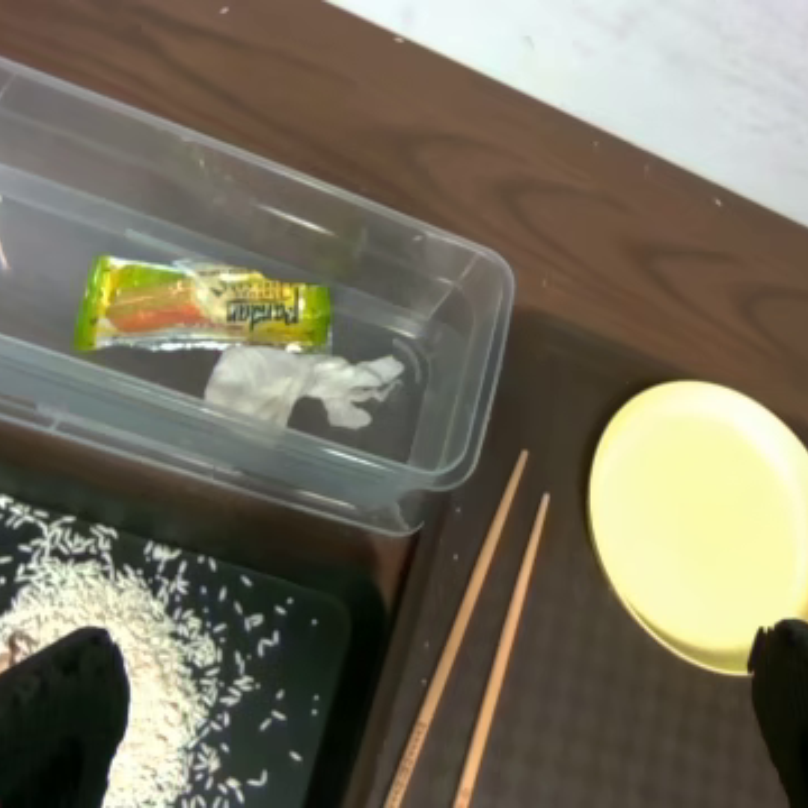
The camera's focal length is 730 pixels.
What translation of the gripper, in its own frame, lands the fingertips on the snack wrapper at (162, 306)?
Left 15.0 cm, down 5.6 cm and forward 31.3 cm
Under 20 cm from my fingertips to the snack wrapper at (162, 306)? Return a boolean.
False
